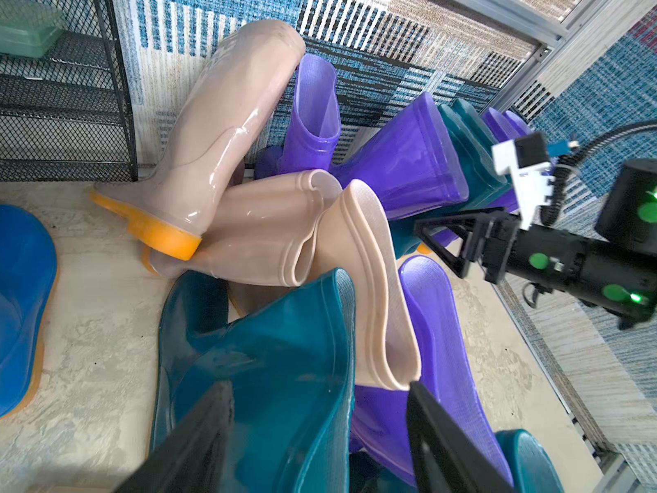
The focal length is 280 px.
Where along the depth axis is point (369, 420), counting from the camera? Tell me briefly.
Around 9.4 inches.
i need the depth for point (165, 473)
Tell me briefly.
It's about 2.2 inches away.
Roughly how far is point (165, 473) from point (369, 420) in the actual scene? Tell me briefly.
About 8.4 inches apart.
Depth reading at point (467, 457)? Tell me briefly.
Depth: 2.6 inches.
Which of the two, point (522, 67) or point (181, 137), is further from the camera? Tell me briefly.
Point (522, 67) is the more distant one.
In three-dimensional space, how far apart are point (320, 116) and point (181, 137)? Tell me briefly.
It's about 6.2 inches.
